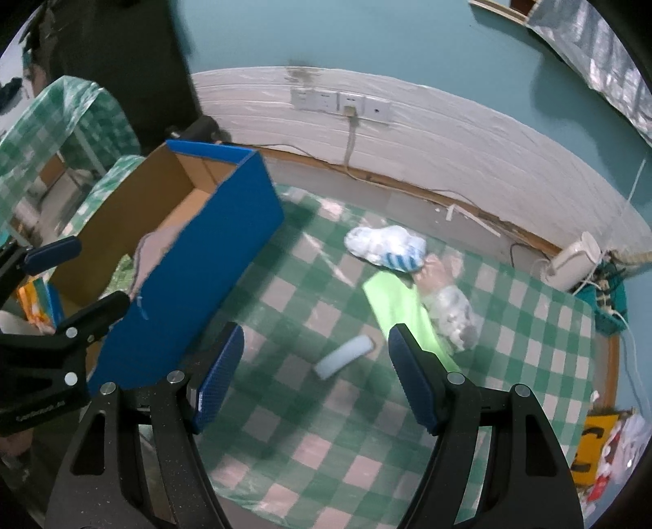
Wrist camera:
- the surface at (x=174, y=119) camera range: 81.4 centimeters.
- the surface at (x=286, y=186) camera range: 36.2 centimeters.
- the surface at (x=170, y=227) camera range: 34.1 centimeters.
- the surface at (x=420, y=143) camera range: 68.0 centimeters.
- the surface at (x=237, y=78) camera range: 71.7 centimeters.
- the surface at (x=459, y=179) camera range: 71.3 centimeters.
